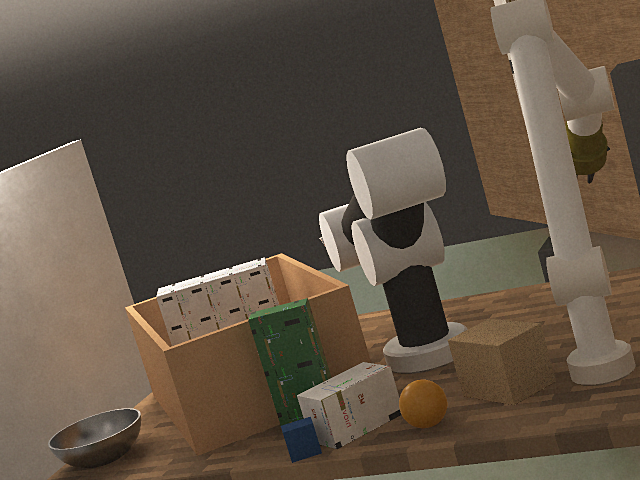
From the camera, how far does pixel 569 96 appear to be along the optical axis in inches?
76.58

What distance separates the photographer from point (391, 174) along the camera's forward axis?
187.3 centimetres

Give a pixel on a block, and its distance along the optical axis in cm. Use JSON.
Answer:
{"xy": [301, 439], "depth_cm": 181.0}

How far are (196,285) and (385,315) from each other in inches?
16.30

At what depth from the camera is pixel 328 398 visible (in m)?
1.805

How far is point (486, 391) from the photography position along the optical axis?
1.826 m

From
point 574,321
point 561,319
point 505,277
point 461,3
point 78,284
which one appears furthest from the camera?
point 461,3

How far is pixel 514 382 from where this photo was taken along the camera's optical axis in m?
1.785

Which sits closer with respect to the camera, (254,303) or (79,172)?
(254,303)

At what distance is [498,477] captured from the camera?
3.736m

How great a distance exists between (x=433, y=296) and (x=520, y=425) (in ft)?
1.257

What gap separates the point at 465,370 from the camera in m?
1.849

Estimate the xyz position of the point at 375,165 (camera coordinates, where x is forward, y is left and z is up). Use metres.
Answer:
(1.873, -0.080, 0.107)

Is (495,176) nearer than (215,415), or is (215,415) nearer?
(215,415)

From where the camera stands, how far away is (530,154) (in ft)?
21.186

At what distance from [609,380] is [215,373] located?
0.580 m

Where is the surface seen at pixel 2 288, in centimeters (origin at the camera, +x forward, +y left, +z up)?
(229.9, 56.2, -8.6)

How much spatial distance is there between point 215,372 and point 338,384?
209mm
